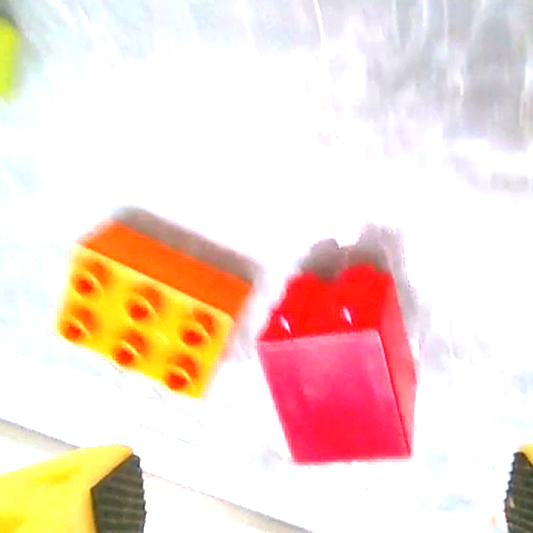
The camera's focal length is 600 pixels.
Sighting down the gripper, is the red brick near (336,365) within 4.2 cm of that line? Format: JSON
{"result": true}

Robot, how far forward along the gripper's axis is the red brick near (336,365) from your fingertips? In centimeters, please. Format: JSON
{"result_cm": 4.8}

